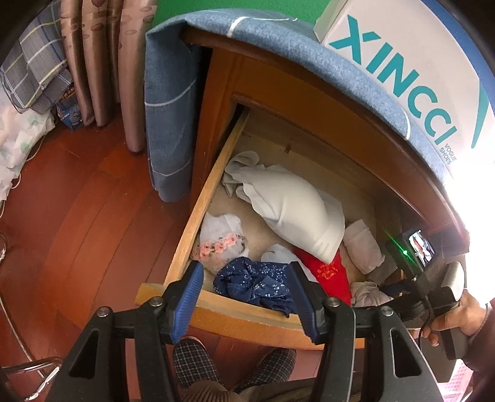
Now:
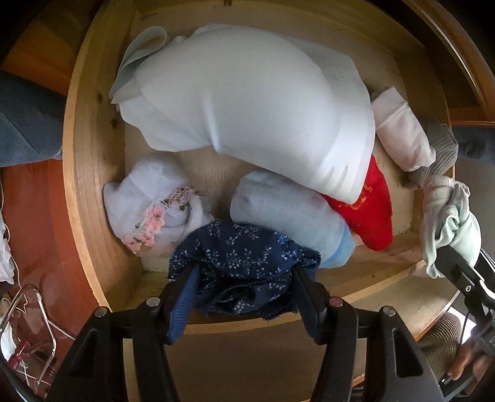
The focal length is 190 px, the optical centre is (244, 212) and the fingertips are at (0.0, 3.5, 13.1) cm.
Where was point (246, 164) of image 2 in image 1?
[276, 239]
